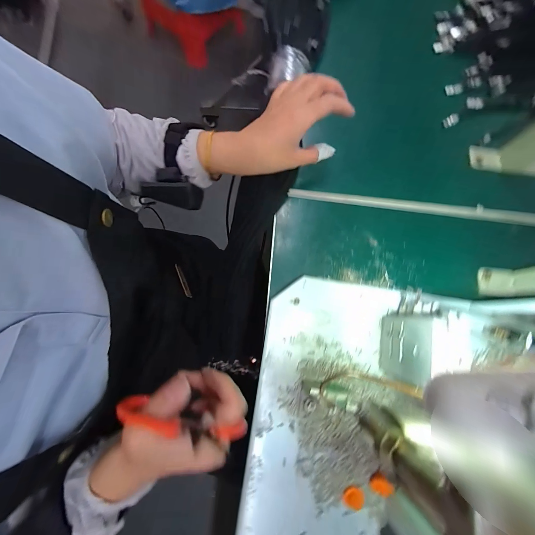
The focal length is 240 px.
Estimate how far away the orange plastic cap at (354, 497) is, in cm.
24.5
